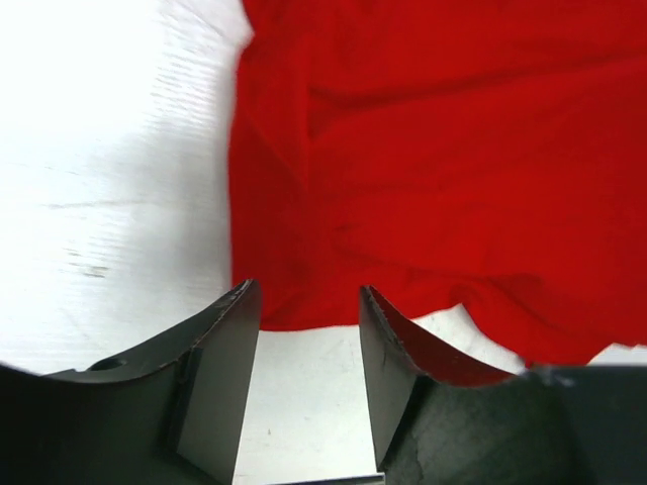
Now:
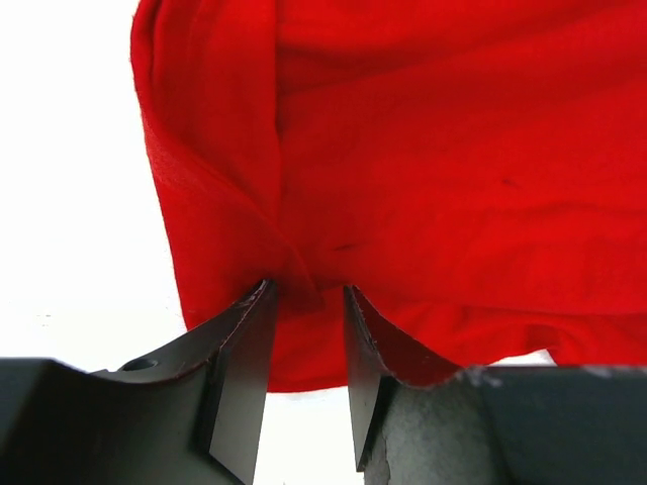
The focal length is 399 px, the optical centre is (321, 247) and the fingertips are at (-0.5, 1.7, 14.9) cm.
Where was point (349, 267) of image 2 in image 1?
[343, 241]
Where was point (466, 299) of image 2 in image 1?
[413, 264]
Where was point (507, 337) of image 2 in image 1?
[438, 295]
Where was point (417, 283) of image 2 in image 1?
[384, 253]
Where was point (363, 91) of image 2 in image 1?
[358, 124]
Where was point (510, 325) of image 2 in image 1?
[440, 286]
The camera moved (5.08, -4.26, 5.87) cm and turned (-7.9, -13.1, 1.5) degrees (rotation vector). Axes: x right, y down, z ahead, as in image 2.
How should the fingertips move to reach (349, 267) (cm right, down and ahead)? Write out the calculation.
In image 1: (343, 241)
Lens distortion: small
With the camera's turn undone = (343, 241) rotated by (7.9, 13.1, -1.5) degrees = (437, 182)
Disparity in x = 437 - 349 = 88 px
Pixels from centre = 437 - 321 = 116 px
Depth = (focal length * move right - pixels from centre * move ahead) / disparity = (399 * 5.08 - 116 * 5.87) / 88 = (2026.92 - 680.92) / 88 = 1346 / 88 = 15.3 cm
Right of the camera = (x - centre x) * depth / focal length = (349 - 321) * 15.3 / 399 = 1.1 cm
Down from the camera = (y - centre y) * depth / focal length = (267 - 247) * 15.3 / 399 = 0.8 cm
From the fingertips = (right, down, depth) - fingertips = (1.1, 0.8, 15.3) - (-0.5, 1.7, 14.9) = (1.6, -0.9, 0.4) cm
Between the fingers? maybe
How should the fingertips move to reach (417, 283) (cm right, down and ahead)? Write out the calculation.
In image 1: (384, 253)
Lens distortion: small
With the camera's turn undone = (384, 253) rotated by (7.9, 13.1, -1.5) degrees = (483, 193)
Disparity in y = 193 - 283 = -90 px
Pixels from centre = 193 - 247 = -54 px
Depth = (focal length * move down - pixels from centre * move ahead) / disparity = (399 * (-4.26) - (-54) * 5.87) / (-90) = (-1699.74 - (-316.98)) / (-90) = -1382.76 / (-90) = 15.4 cm
Right of the camera = (x - centre x) * depth / focal length = (417 - 321) * 15.4 / 399 = 3.7 cm
Down from the camera = (y - centre y) * depth / focal length = (283 - 247) * 15.4 / 399 = 1.4 cm
From the fingertips = (right, down, depth) - fingertips = (3.7, 1.4, 15.4) - (-0.5, 1.7, 14.9) = (4.2, -0.3, 0.5) cm
Between the fingers? maybe
